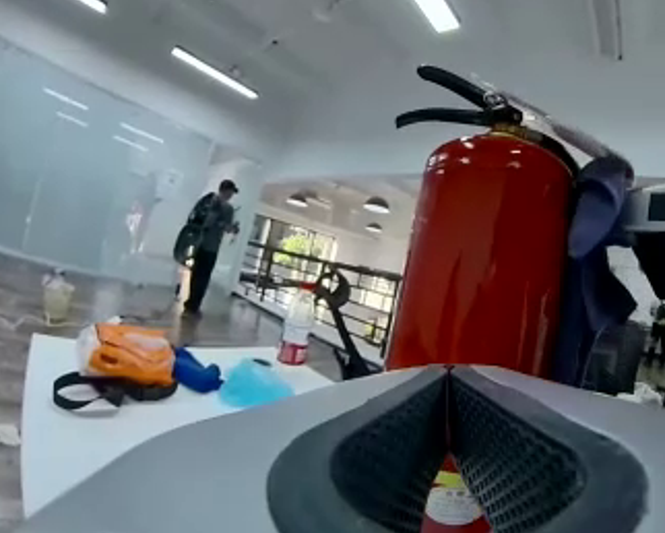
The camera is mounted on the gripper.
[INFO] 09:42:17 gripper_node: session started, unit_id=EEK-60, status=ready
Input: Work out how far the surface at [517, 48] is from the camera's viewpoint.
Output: 8.3 feet
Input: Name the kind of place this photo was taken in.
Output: It was taken indoors, in a bright room with white walls, ceiling lights and a wooden-looking floor.
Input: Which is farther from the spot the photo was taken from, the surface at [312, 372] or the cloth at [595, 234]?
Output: the surface at [312, 372]
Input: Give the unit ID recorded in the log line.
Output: EEK-60
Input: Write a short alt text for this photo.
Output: A red fire extinguisher looms near a gripper in a bright indoor space, with a person standing in the background.
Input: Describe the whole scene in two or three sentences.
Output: A tilted view from behind a gripper shows a large red fire extinguisher with black handles standing close by. To the left, a white table holds an orange and black item, some blue items and a clear bottle with a red cap. A person in dark clothes and a cap stands in the background of a bright room with white walls.
